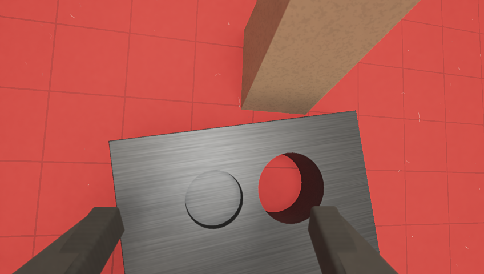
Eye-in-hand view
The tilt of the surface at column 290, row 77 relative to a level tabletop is 73°.
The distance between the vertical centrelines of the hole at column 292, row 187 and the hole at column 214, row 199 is 1.9 in.
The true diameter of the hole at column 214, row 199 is 1.3 in.
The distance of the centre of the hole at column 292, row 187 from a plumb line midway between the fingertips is 2.0 in.
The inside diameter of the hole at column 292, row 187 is 1.7 in.
